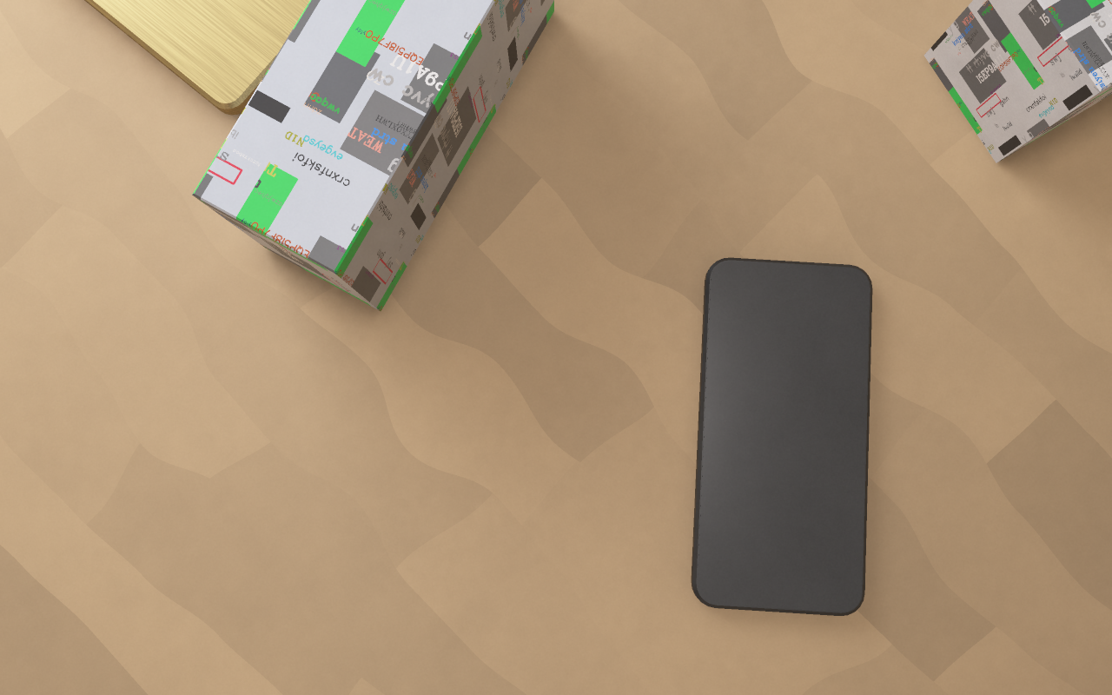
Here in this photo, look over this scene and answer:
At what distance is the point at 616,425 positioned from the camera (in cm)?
45.8

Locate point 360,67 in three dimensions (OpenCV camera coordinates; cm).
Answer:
(-7.5, -10.8, 37.9)

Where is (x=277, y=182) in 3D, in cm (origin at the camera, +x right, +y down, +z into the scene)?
(-10.6, -6.3, 37.4)

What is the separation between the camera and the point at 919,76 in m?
0.477

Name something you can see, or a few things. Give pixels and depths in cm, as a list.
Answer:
- phone (783,437): 44.9 cm

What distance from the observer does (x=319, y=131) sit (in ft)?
1.235

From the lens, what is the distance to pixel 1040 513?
453mm

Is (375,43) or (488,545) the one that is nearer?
(375,43)

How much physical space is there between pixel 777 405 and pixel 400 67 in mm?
222

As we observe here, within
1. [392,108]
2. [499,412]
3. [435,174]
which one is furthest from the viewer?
[499,412]

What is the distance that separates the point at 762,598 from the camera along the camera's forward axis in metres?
0.441

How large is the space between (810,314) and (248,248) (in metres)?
0.266

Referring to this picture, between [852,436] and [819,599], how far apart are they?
75 millimetres

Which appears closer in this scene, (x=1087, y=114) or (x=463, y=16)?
(x=463, y=16)

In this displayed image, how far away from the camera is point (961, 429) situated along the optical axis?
457 millimetres

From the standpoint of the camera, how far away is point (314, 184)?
1.227ft

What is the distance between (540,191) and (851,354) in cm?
16.4

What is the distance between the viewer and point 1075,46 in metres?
0.381
